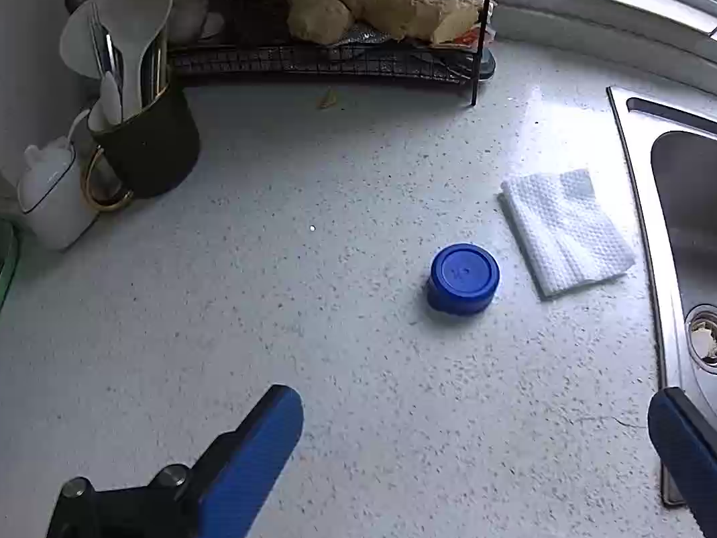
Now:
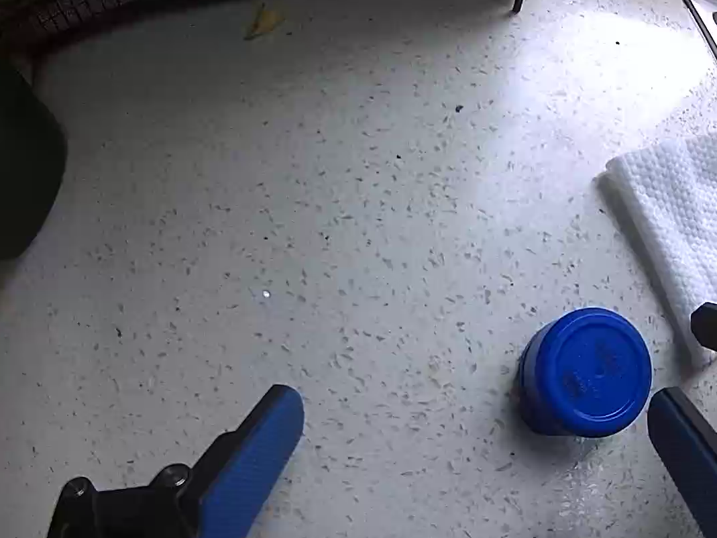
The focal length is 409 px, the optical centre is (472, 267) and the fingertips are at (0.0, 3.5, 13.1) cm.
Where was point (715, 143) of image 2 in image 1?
[581, 176]
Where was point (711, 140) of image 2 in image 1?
[578, 174]
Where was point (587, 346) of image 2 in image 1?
[460, 259]
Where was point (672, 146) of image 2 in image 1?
[544, 175]
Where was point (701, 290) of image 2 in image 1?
[554, 257]
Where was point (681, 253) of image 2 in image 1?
[541, 235]
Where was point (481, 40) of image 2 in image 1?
[447, 121]
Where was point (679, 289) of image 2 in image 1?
[536, 254]
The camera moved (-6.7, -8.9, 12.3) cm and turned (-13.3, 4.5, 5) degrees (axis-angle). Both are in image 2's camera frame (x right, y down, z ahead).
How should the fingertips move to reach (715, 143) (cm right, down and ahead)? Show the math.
Match in image 1: (581, 176)
Lens distortion: too large to triangulate
Depth ≈ 17.7 cm
Right of the camera ≈ 12.5 cm
Down from the camera ≈ -6.4 cm
From the fingertips = (right, down, depth) − fingertips = (12.5, -6.4, 17.7) − (0.0, 3.5, 13.1) = (12.5, -9.9, 4.6) cm
Between the fingers? no
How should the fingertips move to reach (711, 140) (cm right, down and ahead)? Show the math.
Match in image 1: (578, 174)
Lens distortion: too large to triangulate
Depth ≈ 17.7 cm
Right of the camera ≈ 12.3 cm
Down from the camera ≈ -6.5 cm
From the fingertips = (right, down, depth) − fingertips = (12.3, -6.5, 17.7) − (0.0, 3.5, 13.1) = (12.3, -10.0, 4.6) cm
Between the fingers? no
